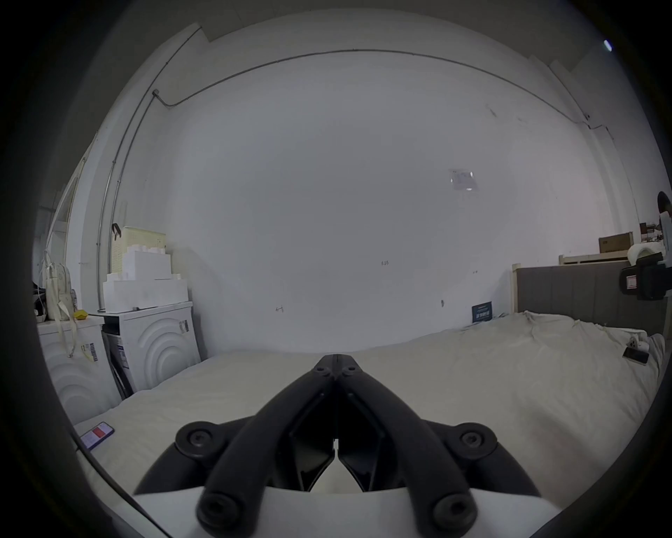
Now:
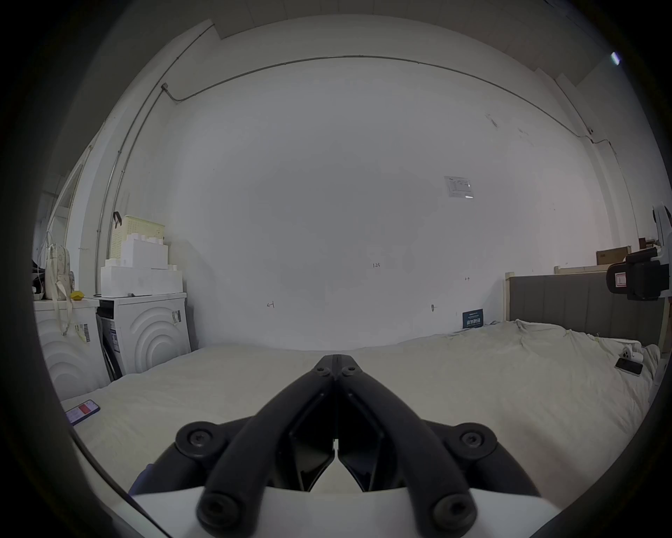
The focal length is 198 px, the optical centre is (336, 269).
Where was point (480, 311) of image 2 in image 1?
[489, 304]
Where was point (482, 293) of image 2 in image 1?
[489, 286]
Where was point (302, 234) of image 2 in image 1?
[307, 236]
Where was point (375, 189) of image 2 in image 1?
[378, 186]
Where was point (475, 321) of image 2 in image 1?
[484, 314]
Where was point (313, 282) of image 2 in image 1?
[321, 283]
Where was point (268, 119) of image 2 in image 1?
[265, 120]
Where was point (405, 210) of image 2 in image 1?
[410, 206]
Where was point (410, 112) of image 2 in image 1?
[408, 106]
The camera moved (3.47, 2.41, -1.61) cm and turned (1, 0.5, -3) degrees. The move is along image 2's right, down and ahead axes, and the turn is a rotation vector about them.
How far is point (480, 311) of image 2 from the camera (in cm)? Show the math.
Match in image 1: (489, 304)
Lens distortion: too large to triangulate
Estimated depth ~ 109.5 cm
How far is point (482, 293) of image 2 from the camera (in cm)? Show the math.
Match in image 1: (489, 286)
Lens distortion: too large to triangulate
Estimated depth ~ 110.3 cm
